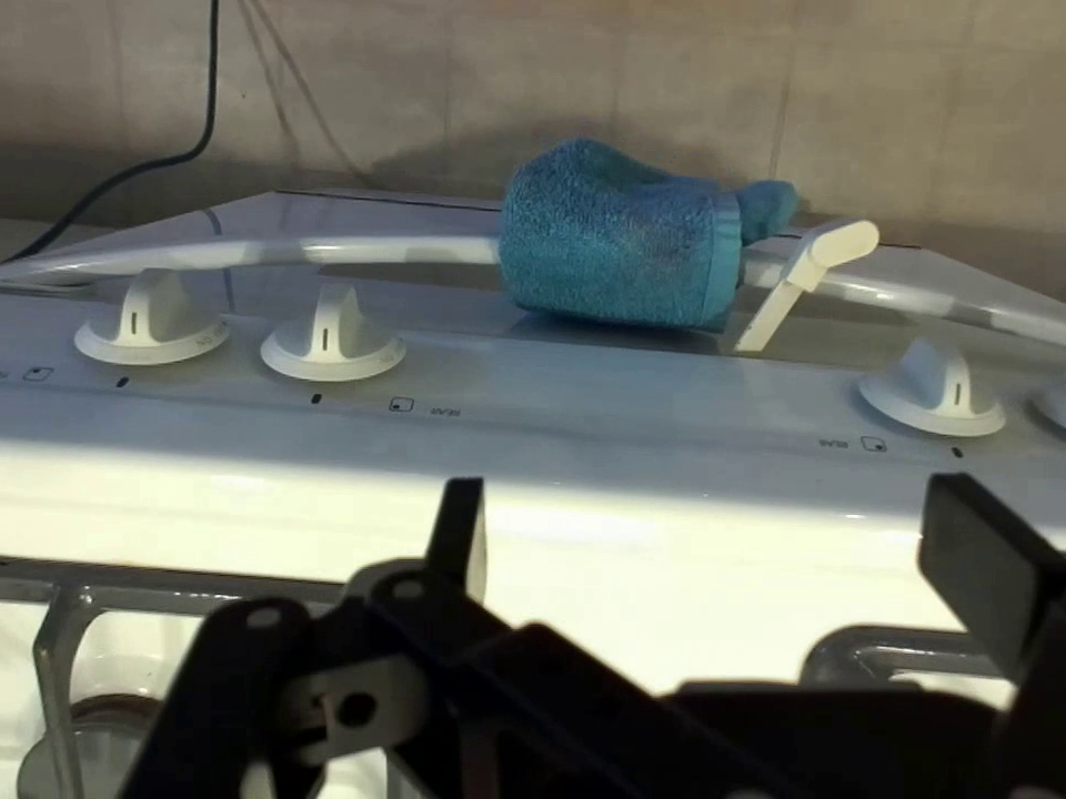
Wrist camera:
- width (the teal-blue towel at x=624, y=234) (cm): 11.7
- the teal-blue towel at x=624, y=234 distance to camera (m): 0.388
